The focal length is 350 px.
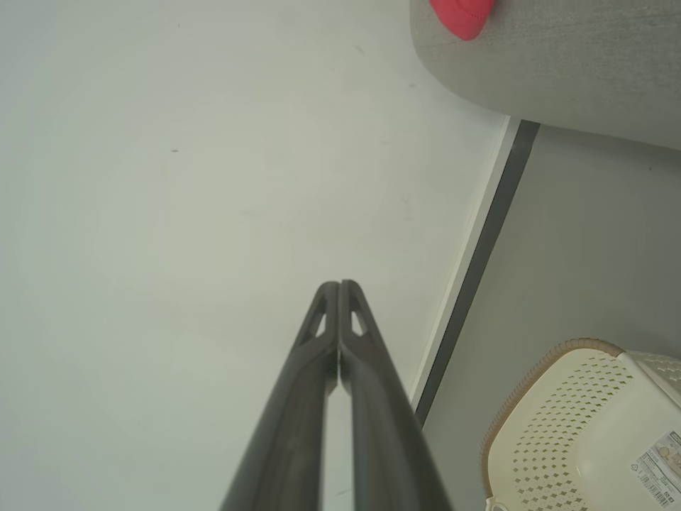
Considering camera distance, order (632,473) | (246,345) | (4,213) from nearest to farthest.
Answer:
(632,473) < (4,213) < (246,345)

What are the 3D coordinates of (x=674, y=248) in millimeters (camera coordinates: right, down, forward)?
(379, -9, 372)

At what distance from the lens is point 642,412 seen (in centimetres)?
37.6

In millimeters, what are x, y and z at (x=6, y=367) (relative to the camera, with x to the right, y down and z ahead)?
(-539, 180, 550)

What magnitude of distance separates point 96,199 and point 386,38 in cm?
46.3

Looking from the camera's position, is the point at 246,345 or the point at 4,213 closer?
the point at 4,213

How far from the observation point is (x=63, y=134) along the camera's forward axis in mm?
467

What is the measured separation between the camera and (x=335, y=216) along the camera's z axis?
0.58 meters

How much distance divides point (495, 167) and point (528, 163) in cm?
5.1

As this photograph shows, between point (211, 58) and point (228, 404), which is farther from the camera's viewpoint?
point (228, 404)

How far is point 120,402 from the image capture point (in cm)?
61.7

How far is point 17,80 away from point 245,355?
496mm

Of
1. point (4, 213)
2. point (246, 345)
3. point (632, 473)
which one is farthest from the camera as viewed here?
point (246, 345)

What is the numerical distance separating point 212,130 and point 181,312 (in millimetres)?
293

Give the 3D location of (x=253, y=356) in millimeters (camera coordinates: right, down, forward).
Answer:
(-160, 188, 641)

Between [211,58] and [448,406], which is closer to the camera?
[211,58]

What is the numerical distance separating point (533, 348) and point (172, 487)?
773 mm

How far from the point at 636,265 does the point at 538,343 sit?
0.17 metres

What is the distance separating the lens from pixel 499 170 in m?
0.61

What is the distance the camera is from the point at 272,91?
0.50m

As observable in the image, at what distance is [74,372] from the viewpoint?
1.901 feet

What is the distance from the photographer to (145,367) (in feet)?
1.98

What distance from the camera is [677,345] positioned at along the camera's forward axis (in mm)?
357
